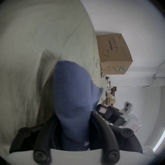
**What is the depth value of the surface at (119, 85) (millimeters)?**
Close to 2827 millimeters.

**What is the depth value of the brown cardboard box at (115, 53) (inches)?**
About 29.2 inches.

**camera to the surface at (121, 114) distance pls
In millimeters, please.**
Roughly 162 millimeters.

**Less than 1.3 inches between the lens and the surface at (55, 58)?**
no

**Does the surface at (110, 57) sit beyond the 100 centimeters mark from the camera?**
no

